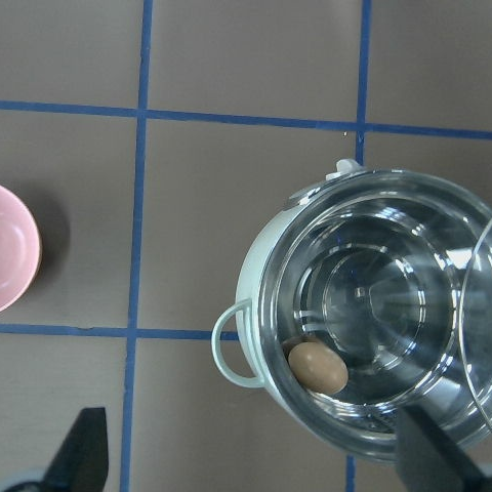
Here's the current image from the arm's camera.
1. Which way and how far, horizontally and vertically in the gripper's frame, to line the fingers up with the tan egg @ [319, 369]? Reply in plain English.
Go 86 mm right and 84 mm down.
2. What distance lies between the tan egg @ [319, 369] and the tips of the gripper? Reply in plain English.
Distance from the fingertips to the tan egg @ [319, 369]: 295 mm.
